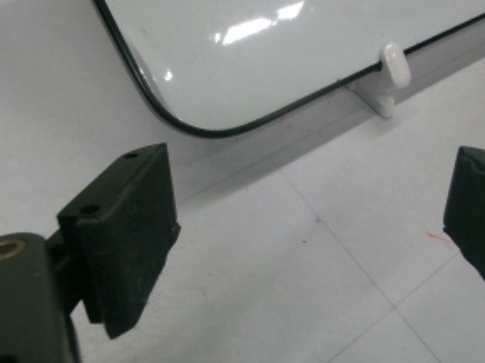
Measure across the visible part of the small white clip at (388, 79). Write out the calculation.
Real size ~ 3.2 cm
Edge pixels: (368, 104), (405, 59)
Size in pixels = sqrt((405 - 368)**2 + (104 - 59)**2) = 58 px
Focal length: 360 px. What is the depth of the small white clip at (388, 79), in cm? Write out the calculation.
Depth = focal length * real size / size in pixels = 360 * 3.2 / 58 = 19.9 cm
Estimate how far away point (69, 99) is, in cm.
19.1
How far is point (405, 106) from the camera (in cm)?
21.1
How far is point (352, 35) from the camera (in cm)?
17.3
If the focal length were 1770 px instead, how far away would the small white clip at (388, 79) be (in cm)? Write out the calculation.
Depth = focal length * real size / size in pixels = 1770 * 3.2 / 58 = 97.7 cm
